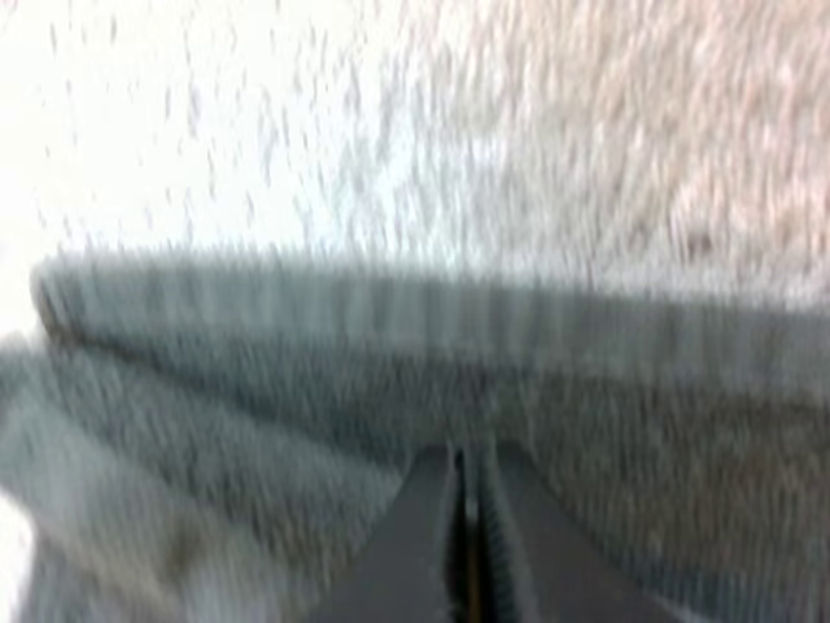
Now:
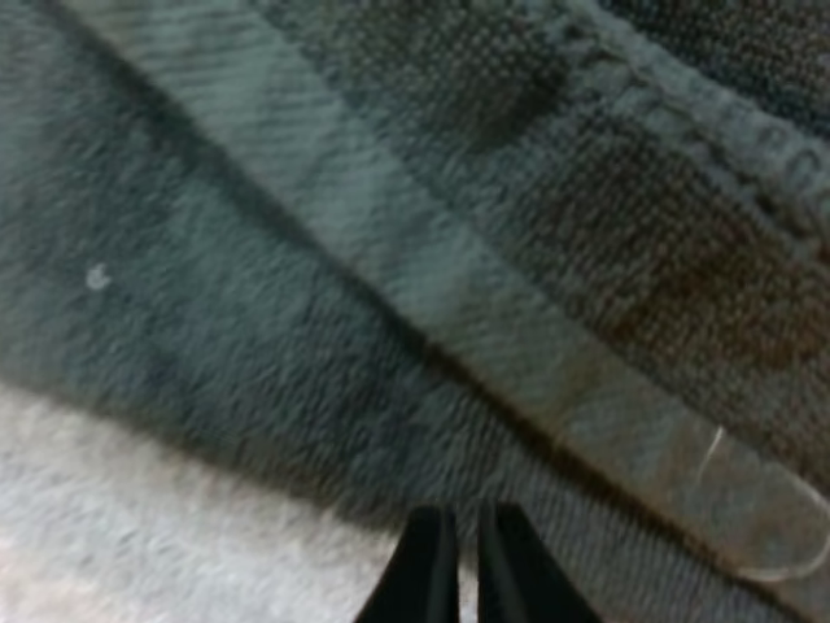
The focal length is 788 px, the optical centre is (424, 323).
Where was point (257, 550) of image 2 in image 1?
out of view
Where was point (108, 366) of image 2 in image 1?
out of view
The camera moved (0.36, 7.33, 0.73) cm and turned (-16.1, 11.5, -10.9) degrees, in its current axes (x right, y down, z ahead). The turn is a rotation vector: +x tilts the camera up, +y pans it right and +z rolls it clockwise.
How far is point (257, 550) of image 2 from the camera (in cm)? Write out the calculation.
Same point in image 1: out of view, so can't triangulate
Estimated depth: about 15.1 cm
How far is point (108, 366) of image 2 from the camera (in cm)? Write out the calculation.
Same point in image 1: out of view, so can't triangulate
Estimated depth: about 14.4 cm
